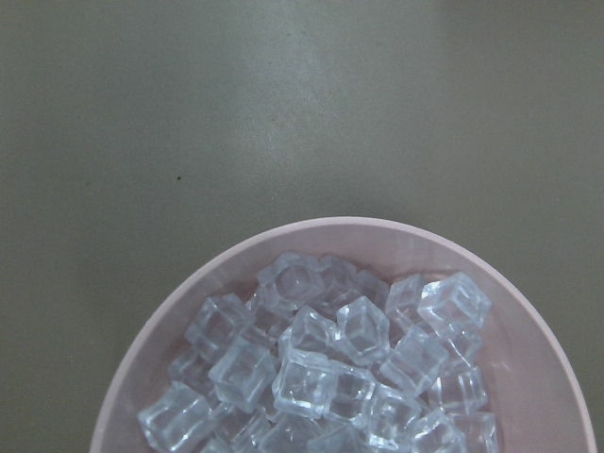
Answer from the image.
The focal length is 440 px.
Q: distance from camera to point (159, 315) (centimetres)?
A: 16.9 cm
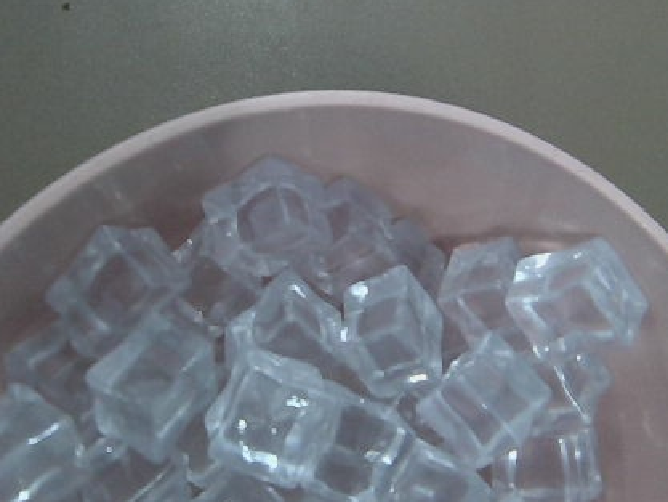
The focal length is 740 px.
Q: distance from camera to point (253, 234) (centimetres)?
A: 18.5 cm
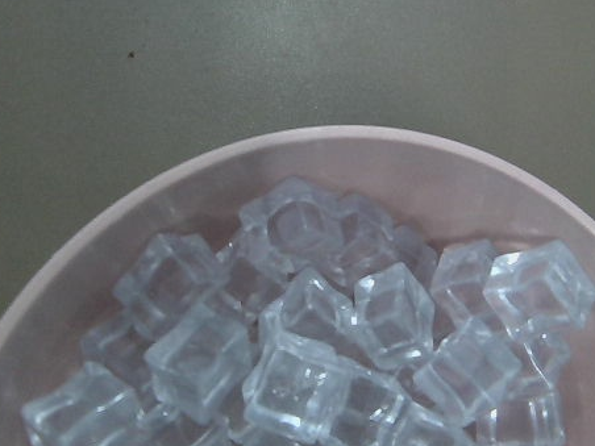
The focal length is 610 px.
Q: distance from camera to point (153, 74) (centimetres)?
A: 25.0 cm
